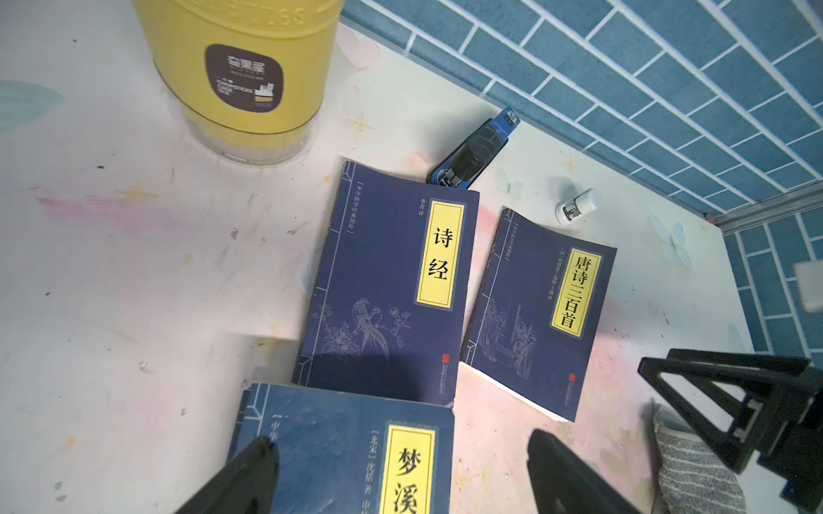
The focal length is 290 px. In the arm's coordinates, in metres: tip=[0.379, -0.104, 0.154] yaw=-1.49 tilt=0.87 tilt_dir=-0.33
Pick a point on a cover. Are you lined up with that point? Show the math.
Cover: pixel (364, 450)
Where the gripper would land, going straight down: (336, 408)
Error right in the image ≈ 0.017 m
Error up in the image ≈ -0.022 m
Image right, in the arm's axes = (cos(yaw), sin(yaw)) = (cos(-1.49), sin(-1.49)) = (0.081, -0.997)
Image up, in the arm's axes = (-sin(yaw), cos(yaw)) = (0.997, 0.081)
Move = error right × image right + error up × image up = 0.017 × (0.081, -0.997) + (-0.022) × (0.997, 0.081) = (-0.021, -0.019) m
Goal = tip + move = (0.379, -0.104) + (-0.021, -0.019) = (0.358, -0.123) m
Distance to move = √((-0.021)² + (-0.019)²) = 0.028 m
Lined up (within 0.02 m)? 0.028 ≥ 0.02, so no
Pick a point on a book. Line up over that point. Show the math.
Book: pixel (536, 316)
Where the gripper would land, going straight down: (336, 408)
Error right in the image ≈ 0.213 m
Error up in the image ≈ 0.072 m
Image right, in the arm's axes = (cos(yaw), sin(yaw)) = (cos(-1.49), sin(-1.49)) = (0.081, -0.997)
Image up, in the arm's axes = (-sin(yaw), cos(yaw)) = (0.997, 0.081)
Move = error right × image right + error up × image up = 0.213 × (0.081, -0.997) + 0.072 × (0.997, 0.081) = (0.089, -0.207) m
Goal = tip + move = (0.379, -0.104) + (0.089, -0.207) = (0.468, -0.311) m
Distance to move = √(0.089² + (-0.207)²) = 0.225 m
Lined up already (within 0.02 m)? 0.225 ≥ 0.02, so no
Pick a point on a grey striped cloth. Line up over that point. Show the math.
Grey striped cloth: pixel (698, 484)
Where the gripper would land, going straight down: (336, 408)
Error right in the image ≈ 0.391 m
Error up in the image ≈ -0.088 m
Image right, in the arm's axes = (cos(yaw), sin(yaw)) = (cos(-1.49), sin(-1.49)) = (0.081, -0.997)
Image up, in the arm's axes = (-sin(yaw), cos(yaw)) = (0.997, 0.081)
Move = error right × image right + error up × image up = 0.391 × (0.081, -0.997) + (-0.088) × (0.997, 0.081) = (-0.056, -0.397) m
Goal = tip + move = (0.379, -0.104) + (-0.056, -0.397) = (0.323, -0.501) m
Distance to move = √((-0.056)² + (-0.397)²) = 0.401 m
Lined up already (within 0.02 m)? 0.401 ≥ 0.02, so no
